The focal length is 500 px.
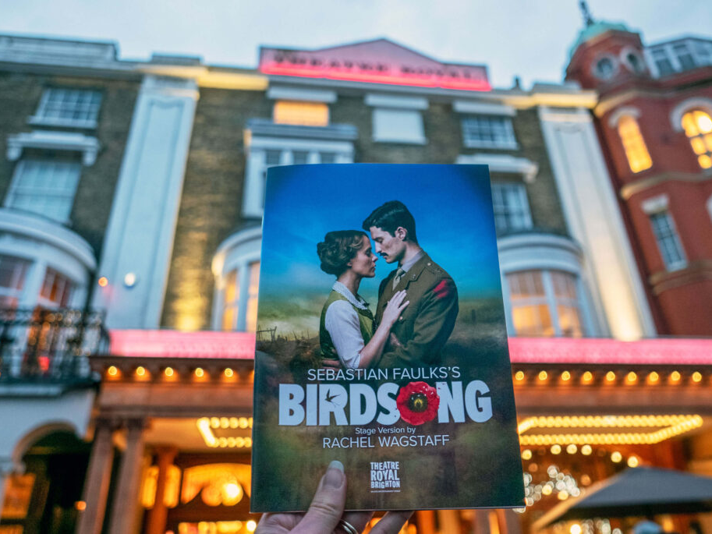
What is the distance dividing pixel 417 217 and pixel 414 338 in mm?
549

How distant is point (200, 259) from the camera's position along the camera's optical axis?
13147mm

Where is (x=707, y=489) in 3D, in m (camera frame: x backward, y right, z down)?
(-6.90, 4.96, 3.13)

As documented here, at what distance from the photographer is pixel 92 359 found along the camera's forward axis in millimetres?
9027

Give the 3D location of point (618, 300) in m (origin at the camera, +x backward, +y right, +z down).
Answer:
(-13.71, 7.34, 0.94)

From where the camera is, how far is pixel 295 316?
6.52 ft

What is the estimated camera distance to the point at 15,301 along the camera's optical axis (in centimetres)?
1059

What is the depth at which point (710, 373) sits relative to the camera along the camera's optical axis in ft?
33.9

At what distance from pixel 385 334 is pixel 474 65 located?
1761 cm

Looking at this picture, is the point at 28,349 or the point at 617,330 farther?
the point at 617,330

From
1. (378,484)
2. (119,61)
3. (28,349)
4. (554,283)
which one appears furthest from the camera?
(119,61)

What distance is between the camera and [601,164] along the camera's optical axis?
1598cm

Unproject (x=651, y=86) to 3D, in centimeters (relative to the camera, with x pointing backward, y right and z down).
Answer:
(-1657, 999, -608)

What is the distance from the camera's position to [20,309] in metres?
9.88

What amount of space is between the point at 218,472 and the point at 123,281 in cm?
507

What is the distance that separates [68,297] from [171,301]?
225cm

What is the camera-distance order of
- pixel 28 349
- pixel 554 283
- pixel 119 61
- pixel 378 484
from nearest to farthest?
1. pixel 378 484
2. pixel 28 349
3. pixel 554 283
4. pixel 119 61

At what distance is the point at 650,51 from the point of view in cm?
1816

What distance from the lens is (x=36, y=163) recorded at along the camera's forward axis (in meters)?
13.9

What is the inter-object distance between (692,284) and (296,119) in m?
12.5

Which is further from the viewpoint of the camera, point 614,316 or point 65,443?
point 614,316

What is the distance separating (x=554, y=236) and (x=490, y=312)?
12295 mm
